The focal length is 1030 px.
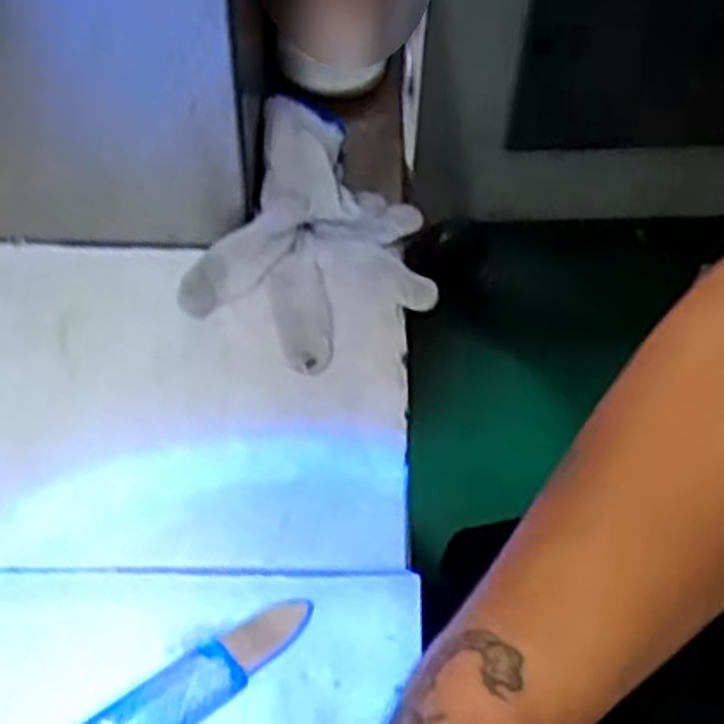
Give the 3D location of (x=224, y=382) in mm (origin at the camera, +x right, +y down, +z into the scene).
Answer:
(-71, 11, 536)

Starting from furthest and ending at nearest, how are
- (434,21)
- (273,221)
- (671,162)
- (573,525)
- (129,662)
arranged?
(671,162) > (434,21) > (273,221) > (129,662) > (573,525)

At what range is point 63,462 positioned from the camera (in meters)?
0.50

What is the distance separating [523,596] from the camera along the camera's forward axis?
1.051ft

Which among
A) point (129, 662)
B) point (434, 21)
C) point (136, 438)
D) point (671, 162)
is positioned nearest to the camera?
point (129, 662)

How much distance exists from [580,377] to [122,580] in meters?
1.00

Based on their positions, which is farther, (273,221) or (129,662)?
(273,221)

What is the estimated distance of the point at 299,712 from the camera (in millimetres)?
436

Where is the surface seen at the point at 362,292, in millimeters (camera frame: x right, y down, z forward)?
(0, -38, 568)

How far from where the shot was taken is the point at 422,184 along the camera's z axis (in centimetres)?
139.0

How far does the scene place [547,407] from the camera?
52.02 inches

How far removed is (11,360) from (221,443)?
4.80 inches

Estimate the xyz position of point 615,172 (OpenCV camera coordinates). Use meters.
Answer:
(0.339, -0.253, 1.392)

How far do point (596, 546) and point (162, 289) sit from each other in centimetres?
31.4

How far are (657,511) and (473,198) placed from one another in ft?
3.65

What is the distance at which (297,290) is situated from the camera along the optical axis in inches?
22.25

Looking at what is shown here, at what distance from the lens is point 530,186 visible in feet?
4.60

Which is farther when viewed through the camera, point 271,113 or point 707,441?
point 271,113

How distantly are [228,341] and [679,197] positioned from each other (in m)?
1.05

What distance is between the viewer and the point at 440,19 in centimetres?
117.3

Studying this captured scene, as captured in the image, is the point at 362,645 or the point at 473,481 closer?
the point at 362,645

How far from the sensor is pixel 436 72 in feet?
4.04

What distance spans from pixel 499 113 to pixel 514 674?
110.4 cm
